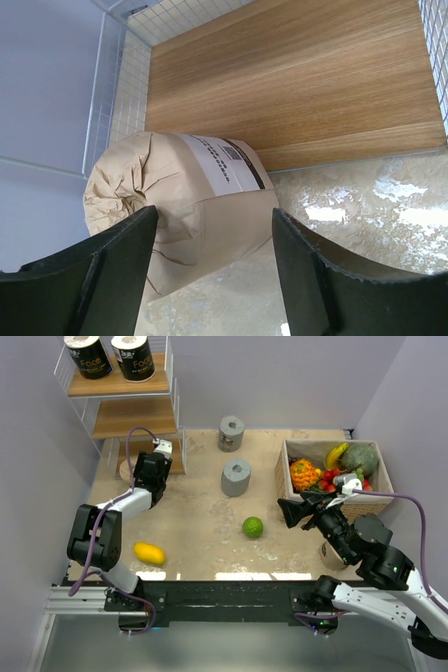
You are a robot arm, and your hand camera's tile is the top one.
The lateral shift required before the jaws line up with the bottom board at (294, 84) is 69 millimetres right.
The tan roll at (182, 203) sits 18 millimetres from the gripper's fingertips.
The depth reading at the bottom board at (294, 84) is 247 millimetres.
